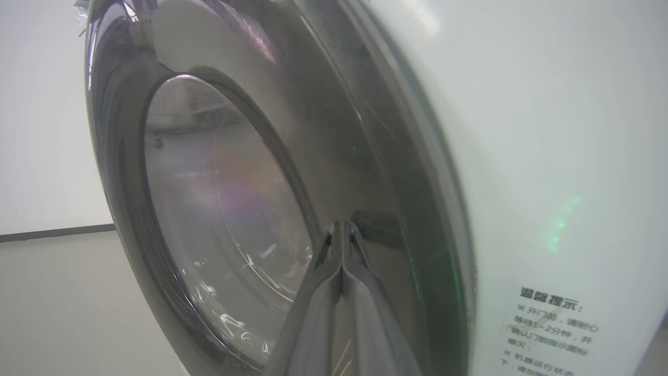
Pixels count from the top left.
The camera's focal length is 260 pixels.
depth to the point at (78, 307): 777mm.
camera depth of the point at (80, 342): 657mm.
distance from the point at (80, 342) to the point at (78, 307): 178mm.
